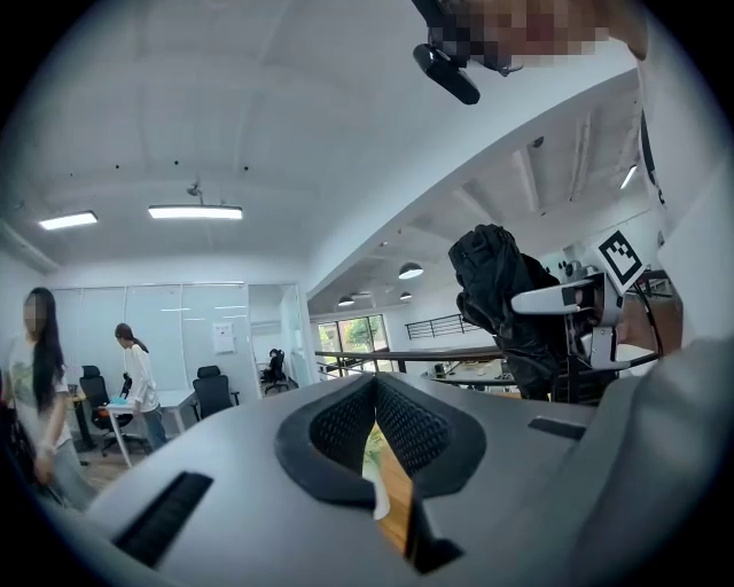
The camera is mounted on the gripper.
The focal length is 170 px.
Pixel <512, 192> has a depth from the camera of 369.6 cm.
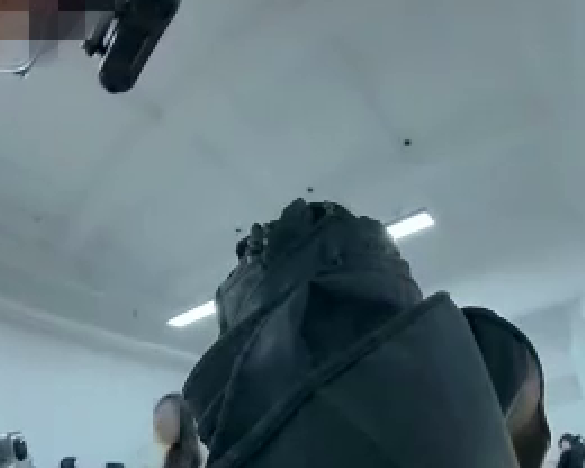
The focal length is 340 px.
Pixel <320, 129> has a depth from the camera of 304.9 cm.
